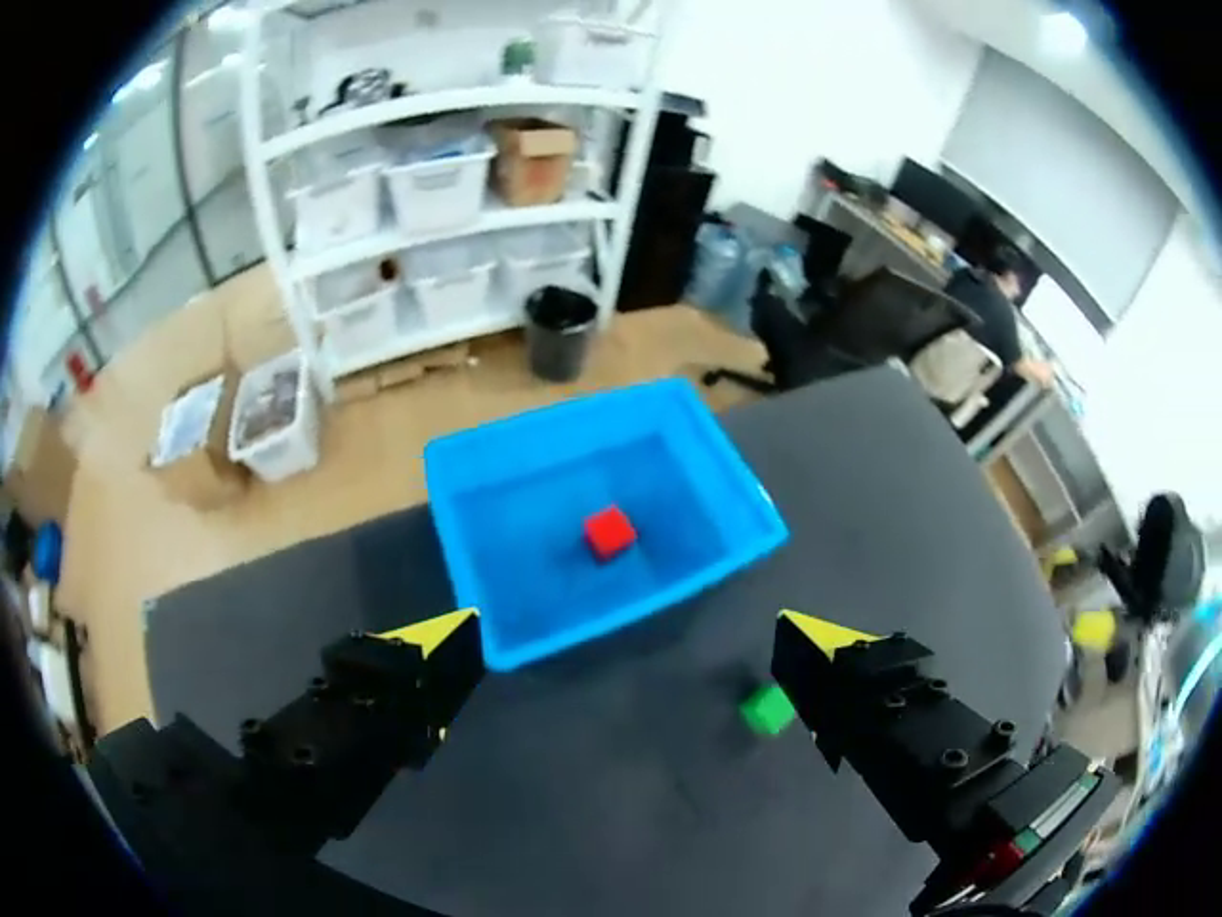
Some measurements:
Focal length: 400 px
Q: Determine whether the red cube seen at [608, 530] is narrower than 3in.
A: Yep.
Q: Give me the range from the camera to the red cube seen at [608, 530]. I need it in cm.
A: 30.0cm from the camera.
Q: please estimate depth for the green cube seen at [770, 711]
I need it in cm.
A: Maybe 24.4cm.
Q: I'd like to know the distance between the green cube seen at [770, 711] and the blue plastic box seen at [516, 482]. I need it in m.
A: About 0.278m.
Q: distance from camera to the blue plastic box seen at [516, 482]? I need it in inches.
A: Close to 13.4in.
